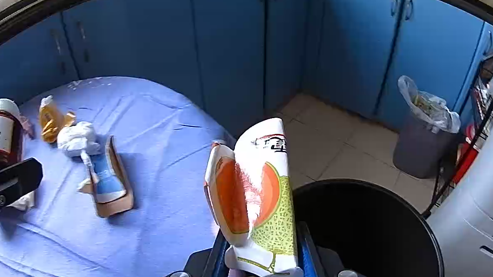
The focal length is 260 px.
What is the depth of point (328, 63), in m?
1.228
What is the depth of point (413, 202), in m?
0.933
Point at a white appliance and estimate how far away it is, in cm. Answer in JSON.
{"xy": [476, 223], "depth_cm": 47.3}
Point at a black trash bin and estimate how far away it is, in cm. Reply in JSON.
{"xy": [379, 238], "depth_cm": 32.9}
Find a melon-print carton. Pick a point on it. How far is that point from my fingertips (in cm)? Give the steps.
Where the fingertips would meet: pixel (264, 234), depth: about 12.9 cm
Melon-print carton: pixel (247, 187), depth: about 11.5 cm
Ahead = object depth - fingertip depth = 11.5 - 12.9 = -1.4 cm
Right of the fingertips: about -0.8 cm
Down from the fingertips: about -2.6 cm
Total distance = sqrt(ahead^2 + right^2 + down^2) = sqrt((-1.4)^2 + (-0.8)^2 + (-2.6)^2) = 3.1 cm
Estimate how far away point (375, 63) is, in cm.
106.7
